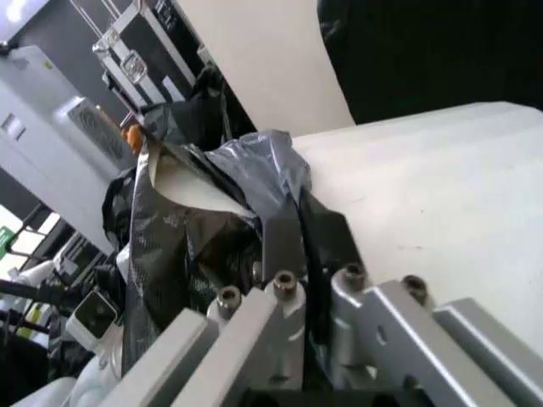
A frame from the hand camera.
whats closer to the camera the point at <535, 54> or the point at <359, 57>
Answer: The point at <535, 54>.
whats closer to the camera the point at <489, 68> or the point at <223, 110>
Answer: The point at <489, 68>.
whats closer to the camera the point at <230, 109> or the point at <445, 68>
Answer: The point at <445, 68>.
